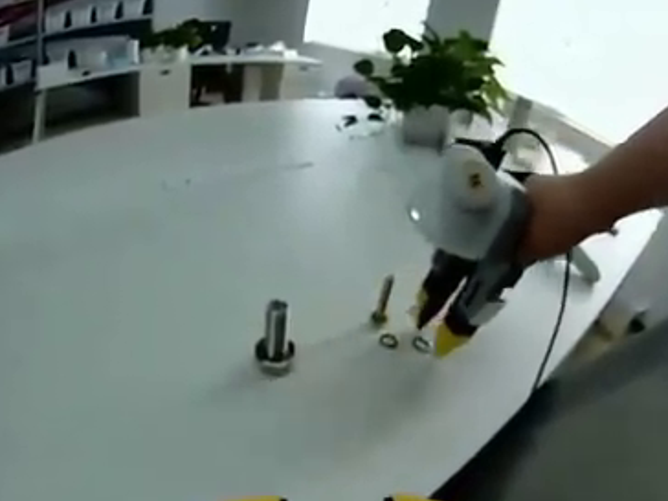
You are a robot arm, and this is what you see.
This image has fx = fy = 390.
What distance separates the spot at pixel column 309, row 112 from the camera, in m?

1.198m

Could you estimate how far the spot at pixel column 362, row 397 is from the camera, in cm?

31.1cm

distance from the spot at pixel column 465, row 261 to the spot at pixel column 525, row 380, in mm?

148mm

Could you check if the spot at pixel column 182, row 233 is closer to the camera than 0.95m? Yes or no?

yes

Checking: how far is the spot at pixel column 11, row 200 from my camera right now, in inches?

21.4in

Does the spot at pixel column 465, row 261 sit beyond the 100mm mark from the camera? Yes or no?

yes

